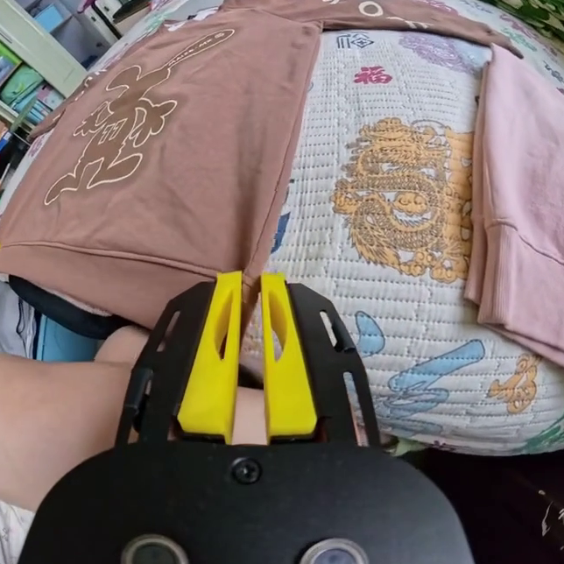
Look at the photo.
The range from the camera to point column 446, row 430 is 181 millimeters.
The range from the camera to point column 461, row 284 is 177 millimeters.
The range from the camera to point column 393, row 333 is 184 millimeters.
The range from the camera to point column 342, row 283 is 199 millimeters.
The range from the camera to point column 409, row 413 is 190 millimeters.
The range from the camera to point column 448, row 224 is 191 millimeters.
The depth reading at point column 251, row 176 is 225 millimeters.
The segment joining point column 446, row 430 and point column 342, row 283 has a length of 175 millimeters.
